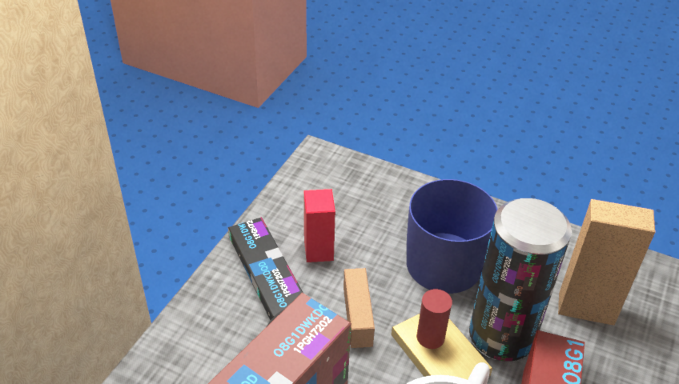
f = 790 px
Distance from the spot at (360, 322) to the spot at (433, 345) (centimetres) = 5.9 cm
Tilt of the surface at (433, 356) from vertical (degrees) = 90 degrees
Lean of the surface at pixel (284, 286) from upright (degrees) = 90 degrees
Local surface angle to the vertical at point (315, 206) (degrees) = 90 degrees
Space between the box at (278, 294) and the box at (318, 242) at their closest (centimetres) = 1.9 cm
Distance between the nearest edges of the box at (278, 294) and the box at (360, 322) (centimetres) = 3.0 cm
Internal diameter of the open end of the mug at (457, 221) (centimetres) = 7.0 cm
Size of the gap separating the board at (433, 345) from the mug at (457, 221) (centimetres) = 2.1 cm
